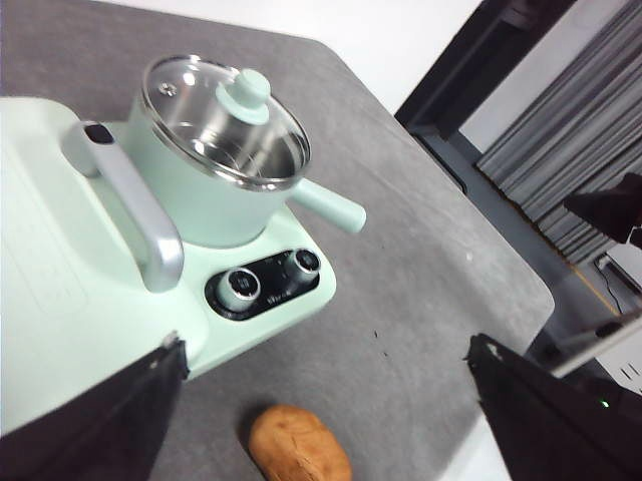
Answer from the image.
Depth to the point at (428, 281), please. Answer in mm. The camera is 687 mm from the point at (428, 281).
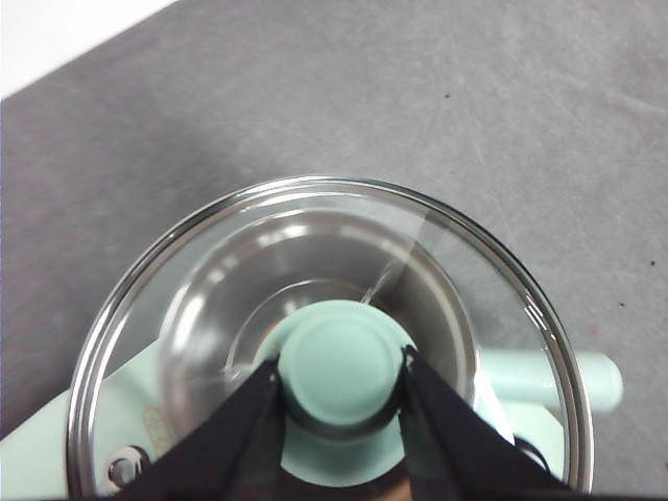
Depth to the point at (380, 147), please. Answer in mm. The camera is 449 mm from the point at (380, 147).
